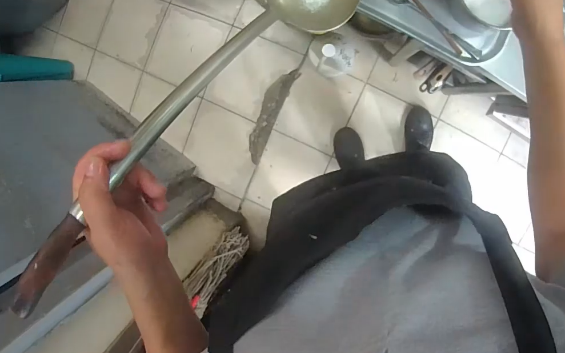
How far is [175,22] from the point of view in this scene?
4.172ft

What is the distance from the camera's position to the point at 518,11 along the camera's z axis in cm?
25.6

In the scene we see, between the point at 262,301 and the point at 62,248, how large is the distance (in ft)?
0.56

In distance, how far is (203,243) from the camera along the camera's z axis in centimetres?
111.3

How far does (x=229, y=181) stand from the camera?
138.8 centimetres

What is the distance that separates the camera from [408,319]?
0.20 meters

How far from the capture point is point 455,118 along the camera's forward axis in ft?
3.85

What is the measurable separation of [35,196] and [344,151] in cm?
102.2

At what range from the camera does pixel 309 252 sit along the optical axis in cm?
30.3

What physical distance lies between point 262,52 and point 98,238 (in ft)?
3.72

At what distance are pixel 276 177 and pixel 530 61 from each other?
3.674 ft

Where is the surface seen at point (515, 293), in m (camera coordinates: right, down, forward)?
(0.141, 0.074, 0.173)

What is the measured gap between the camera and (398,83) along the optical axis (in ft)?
3.85

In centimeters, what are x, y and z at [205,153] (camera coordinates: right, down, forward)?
(-31.2, -9.1, 139.5)

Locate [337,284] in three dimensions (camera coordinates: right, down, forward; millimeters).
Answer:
(42, 86, 267)

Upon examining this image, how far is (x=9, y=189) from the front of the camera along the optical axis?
25.17 inches
